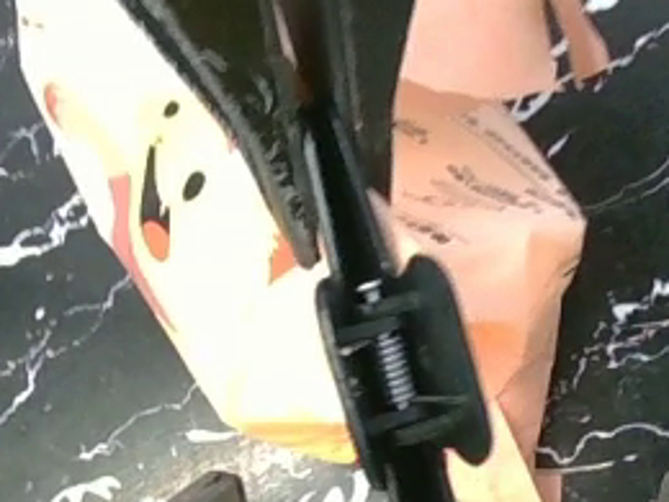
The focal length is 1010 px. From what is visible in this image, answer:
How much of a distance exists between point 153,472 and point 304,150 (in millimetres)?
232

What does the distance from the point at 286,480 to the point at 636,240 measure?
0.15 metres

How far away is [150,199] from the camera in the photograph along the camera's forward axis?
0.999 ft

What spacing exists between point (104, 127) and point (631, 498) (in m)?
0.20

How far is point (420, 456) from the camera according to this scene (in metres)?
0.18

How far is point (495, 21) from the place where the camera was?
26.6cm

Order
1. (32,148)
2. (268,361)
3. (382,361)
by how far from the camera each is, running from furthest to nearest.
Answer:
(32,148)
(268,361)
(382,361)

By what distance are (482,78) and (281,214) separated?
8.9 cm

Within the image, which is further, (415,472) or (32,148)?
(32,148)

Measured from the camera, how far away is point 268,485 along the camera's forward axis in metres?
0.37

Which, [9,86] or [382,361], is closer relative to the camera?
[382,361]

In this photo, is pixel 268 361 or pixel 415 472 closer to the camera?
pixel 415 472

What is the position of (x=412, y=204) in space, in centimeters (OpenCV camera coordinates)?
(2.0, -1.1, 25.3)

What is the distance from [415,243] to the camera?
0.23 metres

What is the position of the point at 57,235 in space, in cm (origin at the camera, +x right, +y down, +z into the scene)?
(-11.1, -0.5, 43.1)

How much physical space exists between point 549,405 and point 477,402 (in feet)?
0.62

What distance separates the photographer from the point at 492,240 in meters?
0.24

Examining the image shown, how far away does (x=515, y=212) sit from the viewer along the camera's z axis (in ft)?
0.83

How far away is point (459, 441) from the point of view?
0.17m

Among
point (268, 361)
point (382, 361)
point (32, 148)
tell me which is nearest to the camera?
point (382, 361)

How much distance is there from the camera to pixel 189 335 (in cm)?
29.7

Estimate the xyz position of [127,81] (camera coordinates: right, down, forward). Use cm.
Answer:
(-5.8, -4.8, 30.7)

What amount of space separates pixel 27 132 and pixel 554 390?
249mm
